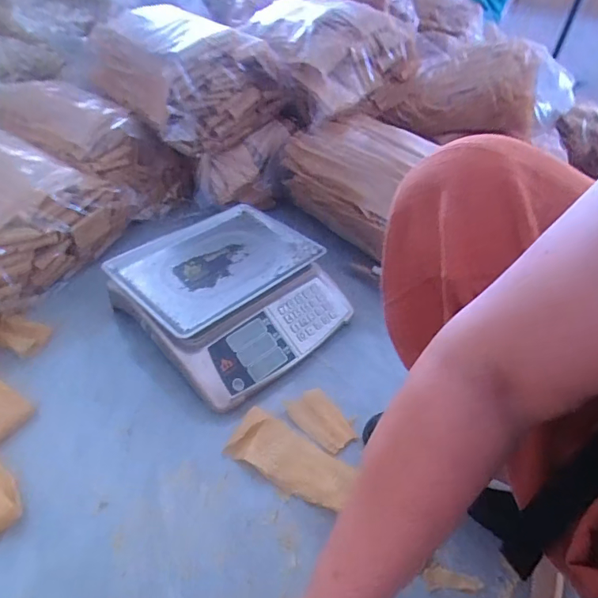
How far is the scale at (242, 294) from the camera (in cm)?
82.9
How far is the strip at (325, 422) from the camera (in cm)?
70.0
